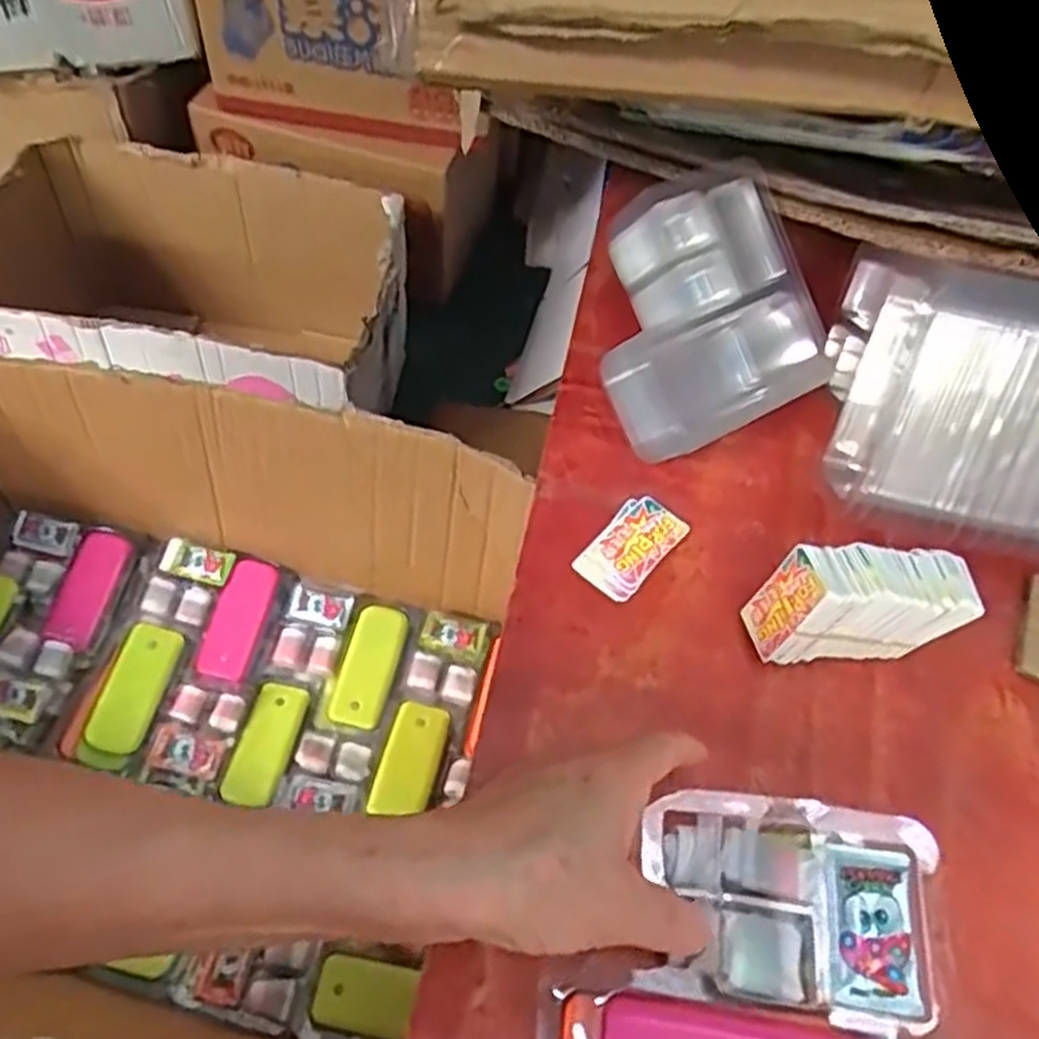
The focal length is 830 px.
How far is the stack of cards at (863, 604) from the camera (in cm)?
38.7
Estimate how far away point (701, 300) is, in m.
0.436
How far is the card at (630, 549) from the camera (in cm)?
42.4
